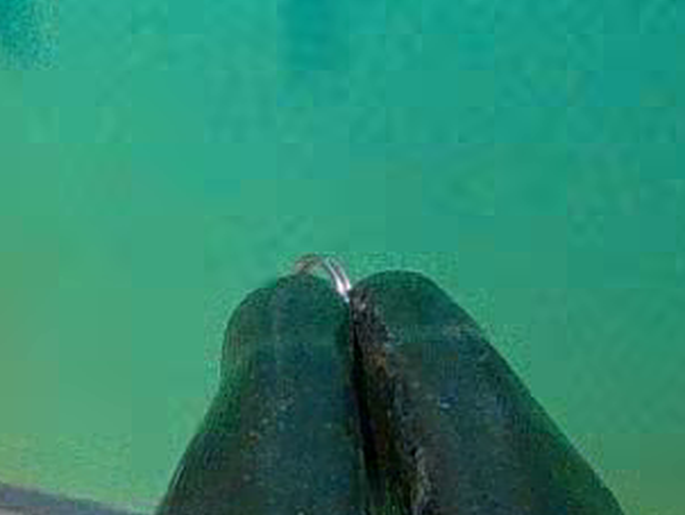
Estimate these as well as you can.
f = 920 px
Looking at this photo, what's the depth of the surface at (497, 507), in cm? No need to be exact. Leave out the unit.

6

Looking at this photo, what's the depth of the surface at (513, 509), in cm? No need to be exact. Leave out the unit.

6

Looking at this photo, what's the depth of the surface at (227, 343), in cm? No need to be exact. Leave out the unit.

9

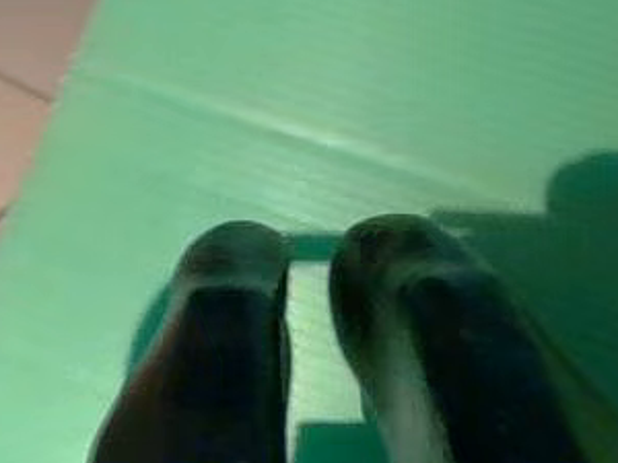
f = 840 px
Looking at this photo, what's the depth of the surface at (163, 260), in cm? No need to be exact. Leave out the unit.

16

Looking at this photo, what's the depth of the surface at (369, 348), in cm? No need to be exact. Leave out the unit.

9

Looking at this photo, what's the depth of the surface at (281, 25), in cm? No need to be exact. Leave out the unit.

16

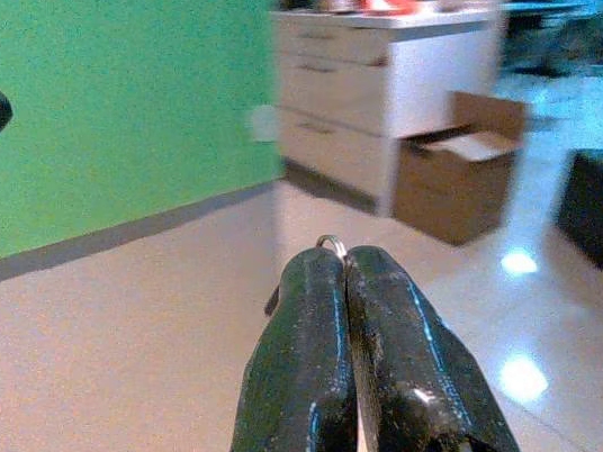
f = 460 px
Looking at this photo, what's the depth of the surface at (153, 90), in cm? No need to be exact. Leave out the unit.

51

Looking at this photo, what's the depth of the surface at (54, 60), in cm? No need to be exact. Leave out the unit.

45

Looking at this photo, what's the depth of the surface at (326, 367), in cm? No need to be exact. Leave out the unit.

6

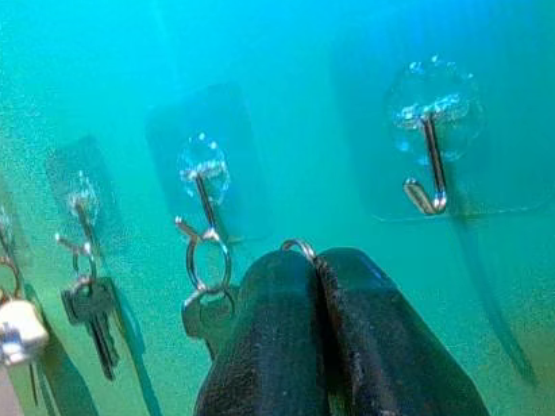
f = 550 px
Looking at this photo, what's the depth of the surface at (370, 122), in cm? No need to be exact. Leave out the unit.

14

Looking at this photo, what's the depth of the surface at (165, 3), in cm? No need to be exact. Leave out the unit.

18

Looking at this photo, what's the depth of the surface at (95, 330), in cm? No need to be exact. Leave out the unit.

24

